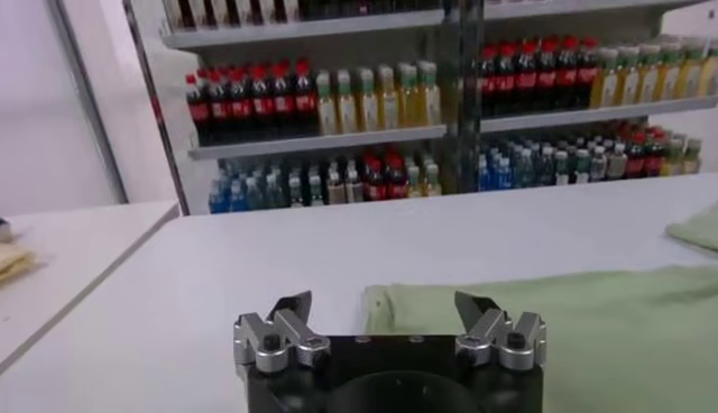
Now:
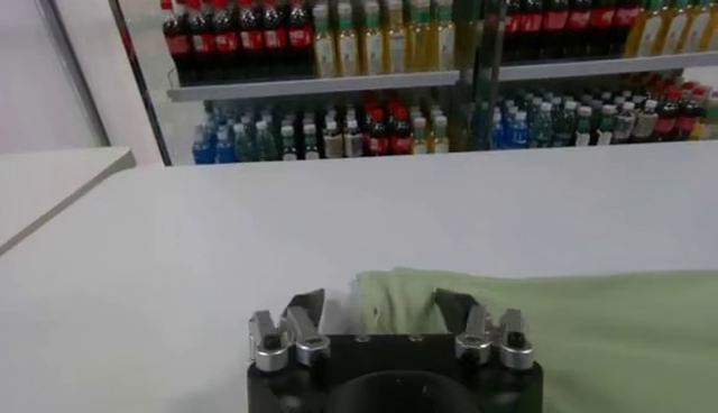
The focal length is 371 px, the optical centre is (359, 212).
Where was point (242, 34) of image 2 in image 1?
[255, 101]
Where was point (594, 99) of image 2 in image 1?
[569, 144]
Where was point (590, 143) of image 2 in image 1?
[569, 182]
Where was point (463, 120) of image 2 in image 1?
[453, 167]
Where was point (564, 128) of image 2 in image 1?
[545, 171]
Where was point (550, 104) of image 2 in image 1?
[530, 151]
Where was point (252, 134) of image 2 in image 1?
[263, 186]
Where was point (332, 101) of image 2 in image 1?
[334, 155]
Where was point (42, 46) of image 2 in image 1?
[74, 116]
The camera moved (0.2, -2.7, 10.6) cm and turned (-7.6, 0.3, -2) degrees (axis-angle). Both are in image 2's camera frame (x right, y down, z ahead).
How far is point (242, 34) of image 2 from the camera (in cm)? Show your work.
In image 1: (255, 101)
Lens distortion: small
Corrected for the turn = (255, 101) rotated by (7.6, -0.3, 2) degrees = (253, 41)
Shift in x = 253 - 242 = 11 px
Pixels from centre = 253 - 359 = -106 px
Depth = (focal length × move right - pixels from centre × move ahead) / shift = (371 × 0.2 - (-106) × 10.6) / 11 = (74.2 - (-1123.6)) / 11 = 1197.8 / 11 = 108.9 cm
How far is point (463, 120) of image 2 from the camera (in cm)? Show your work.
In image 1: (453, 167)
Lens distortion: small
Corrected for the turn = (453, 167) rotated by (7.6, -0.3, 2) degrees = (456, 119)
Shift in x = 456 - 463 = -7 px, too small to triangulate
Estimated depth ≈ 116.1 cm
